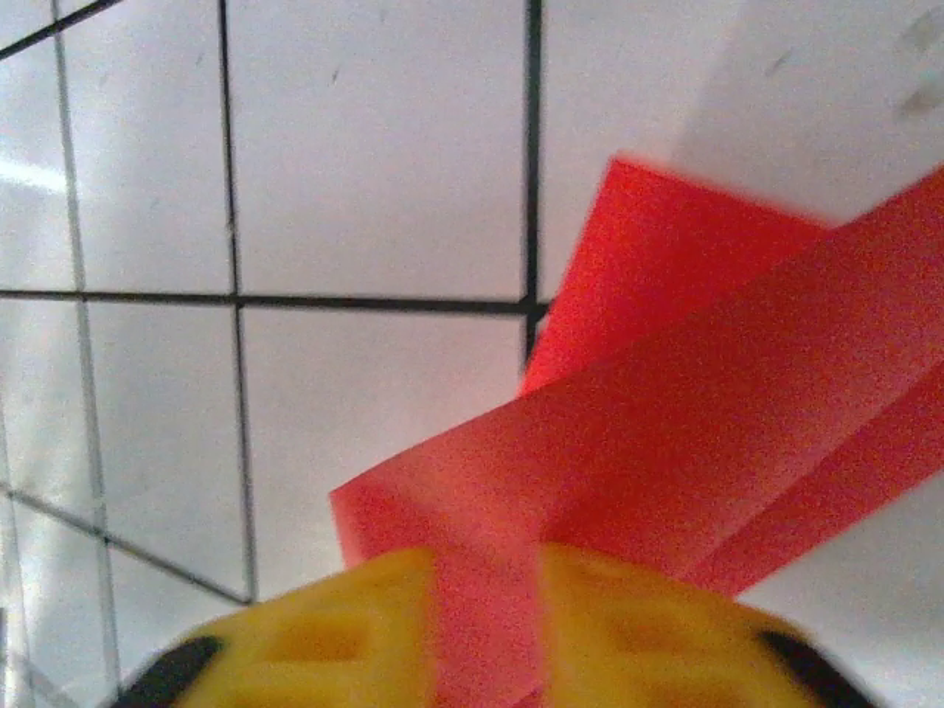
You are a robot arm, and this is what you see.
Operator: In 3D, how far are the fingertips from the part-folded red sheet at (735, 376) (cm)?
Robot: It measures 4.9 cm.
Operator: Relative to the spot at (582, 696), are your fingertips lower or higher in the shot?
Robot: The fingertips are higher in the shot.
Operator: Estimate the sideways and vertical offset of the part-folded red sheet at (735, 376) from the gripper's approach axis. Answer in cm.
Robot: Move 3.6 cm to the right and 3.3 cm up.
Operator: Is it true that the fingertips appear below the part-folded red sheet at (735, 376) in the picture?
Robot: Yes.
